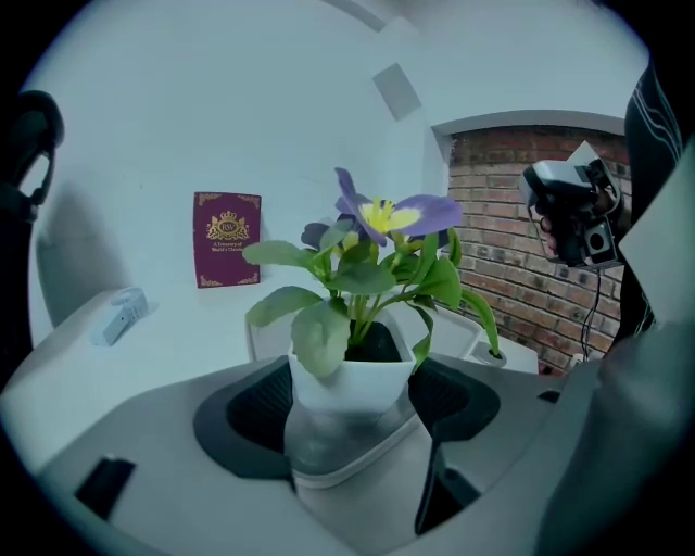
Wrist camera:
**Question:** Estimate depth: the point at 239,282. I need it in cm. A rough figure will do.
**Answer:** 36 cm

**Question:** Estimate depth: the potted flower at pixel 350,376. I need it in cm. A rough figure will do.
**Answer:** 7 cm

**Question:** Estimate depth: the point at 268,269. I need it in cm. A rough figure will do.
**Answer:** 44 cm

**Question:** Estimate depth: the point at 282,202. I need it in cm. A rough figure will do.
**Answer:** 43 cm

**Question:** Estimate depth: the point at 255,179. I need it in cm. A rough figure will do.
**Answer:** 37 cm

